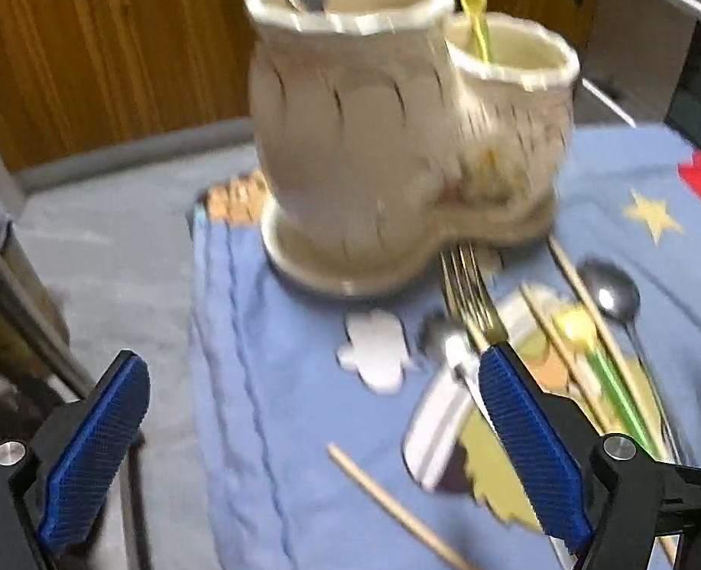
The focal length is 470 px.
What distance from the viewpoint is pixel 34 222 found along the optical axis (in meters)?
1.005

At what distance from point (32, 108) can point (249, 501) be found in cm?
110.4

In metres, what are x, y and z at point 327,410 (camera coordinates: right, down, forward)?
(-0.010, 0.059, 0.217)

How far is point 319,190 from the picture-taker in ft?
0.628

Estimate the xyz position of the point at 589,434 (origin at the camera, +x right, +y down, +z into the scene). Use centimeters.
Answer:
(4.6, 3.0, 8.0)

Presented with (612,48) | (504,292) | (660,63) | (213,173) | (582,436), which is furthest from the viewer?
(213,173)

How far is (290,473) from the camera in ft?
0.639

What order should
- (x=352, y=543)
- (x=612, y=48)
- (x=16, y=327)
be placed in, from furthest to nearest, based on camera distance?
(x=612, y=48) → (x=16, y=327) → (x=352, y=543)

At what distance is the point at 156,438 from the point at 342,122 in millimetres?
696

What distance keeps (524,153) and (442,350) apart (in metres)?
0.106

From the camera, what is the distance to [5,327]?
1.937 ft

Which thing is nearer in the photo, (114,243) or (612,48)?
(612,48)

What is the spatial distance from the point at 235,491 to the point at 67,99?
41.86 inches

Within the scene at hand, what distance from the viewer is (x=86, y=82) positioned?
882mm

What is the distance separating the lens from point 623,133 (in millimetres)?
361

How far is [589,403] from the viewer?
0.707 feet

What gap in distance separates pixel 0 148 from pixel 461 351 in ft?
3.977

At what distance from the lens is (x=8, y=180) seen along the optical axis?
0.961 meters

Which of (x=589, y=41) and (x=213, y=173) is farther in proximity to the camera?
(x=213, y=173)

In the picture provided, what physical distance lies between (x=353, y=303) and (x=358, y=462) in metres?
0.087

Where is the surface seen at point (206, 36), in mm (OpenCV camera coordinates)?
(-316, -546, 904)

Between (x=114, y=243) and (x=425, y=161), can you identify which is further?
(x=114, y=243)

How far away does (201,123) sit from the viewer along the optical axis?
1080 mm
